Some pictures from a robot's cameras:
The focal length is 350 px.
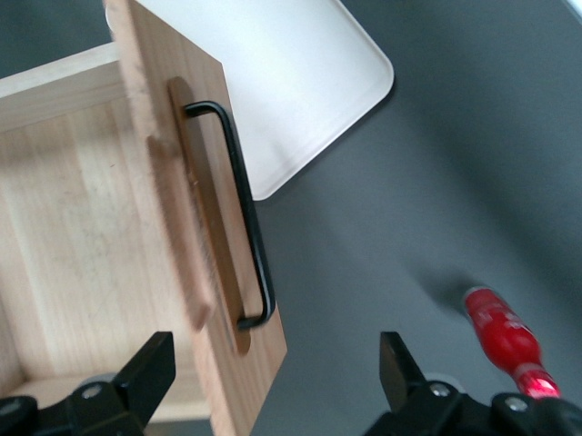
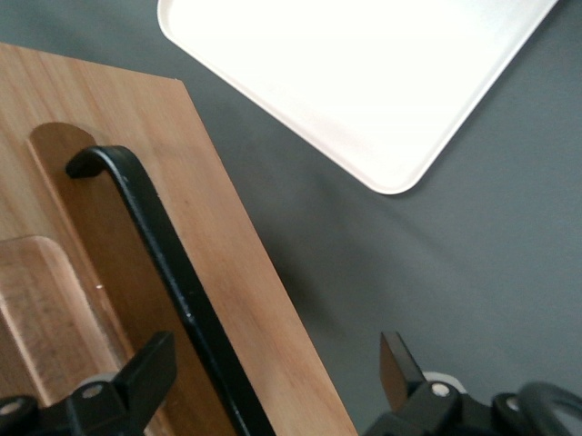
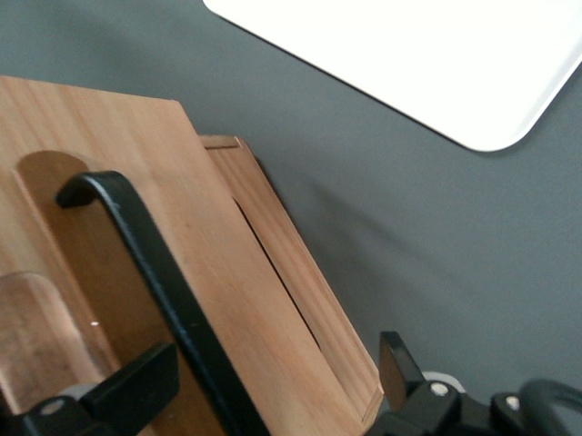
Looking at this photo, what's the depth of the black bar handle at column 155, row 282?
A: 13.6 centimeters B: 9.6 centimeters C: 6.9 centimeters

A

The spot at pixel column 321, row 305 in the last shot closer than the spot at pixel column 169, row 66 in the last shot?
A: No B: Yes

B

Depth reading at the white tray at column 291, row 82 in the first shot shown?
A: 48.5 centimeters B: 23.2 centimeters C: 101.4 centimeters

A

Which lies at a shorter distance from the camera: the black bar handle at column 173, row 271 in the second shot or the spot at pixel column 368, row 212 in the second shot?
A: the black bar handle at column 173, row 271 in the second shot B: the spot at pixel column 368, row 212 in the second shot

A

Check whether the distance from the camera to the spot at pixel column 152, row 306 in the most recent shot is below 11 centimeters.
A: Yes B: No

B

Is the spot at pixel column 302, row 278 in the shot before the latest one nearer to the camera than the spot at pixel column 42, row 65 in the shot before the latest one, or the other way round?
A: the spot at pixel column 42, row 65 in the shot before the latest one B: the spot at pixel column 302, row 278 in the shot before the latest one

A

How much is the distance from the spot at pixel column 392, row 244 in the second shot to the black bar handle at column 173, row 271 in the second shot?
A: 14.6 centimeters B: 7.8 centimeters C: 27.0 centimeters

C

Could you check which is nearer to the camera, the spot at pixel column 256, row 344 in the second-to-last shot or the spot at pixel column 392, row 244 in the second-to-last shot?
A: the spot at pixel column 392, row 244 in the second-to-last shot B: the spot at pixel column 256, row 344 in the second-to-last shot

B

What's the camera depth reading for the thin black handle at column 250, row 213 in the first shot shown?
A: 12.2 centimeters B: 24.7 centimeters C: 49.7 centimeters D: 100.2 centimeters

B

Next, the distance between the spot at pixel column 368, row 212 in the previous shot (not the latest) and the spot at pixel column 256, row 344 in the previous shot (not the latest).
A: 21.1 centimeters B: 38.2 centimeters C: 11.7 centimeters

A

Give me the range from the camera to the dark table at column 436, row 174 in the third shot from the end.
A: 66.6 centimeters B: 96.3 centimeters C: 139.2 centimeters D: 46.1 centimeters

D

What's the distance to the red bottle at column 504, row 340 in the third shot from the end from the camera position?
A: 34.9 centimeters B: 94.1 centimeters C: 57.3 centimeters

A

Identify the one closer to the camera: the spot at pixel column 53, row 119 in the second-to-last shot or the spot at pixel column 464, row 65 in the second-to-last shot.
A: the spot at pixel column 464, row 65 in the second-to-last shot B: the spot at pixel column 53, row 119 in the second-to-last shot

B

